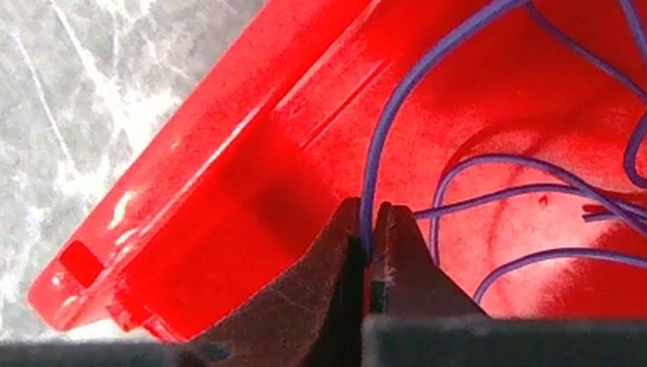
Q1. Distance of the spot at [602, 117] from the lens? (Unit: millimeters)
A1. That's 156 mm.

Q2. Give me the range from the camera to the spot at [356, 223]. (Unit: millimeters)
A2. I'd estimate 134 mm.

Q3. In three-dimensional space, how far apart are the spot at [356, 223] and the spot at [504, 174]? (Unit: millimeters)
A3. I get 53 mm.

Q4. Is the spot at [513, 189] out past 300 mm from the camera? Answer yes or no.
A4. no

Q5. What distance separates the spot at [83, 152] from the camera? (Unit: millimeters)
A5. It's roughly 223 mm from the lens.

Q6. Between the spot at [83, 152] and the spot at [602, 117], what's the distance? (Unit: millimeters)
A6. Around 147 mm.

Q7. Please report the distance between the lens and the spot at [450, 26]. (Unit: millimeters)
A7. Depth: 163 mm.

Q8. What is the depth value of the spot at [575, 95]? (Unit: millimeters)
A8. It's about 156 mm away.

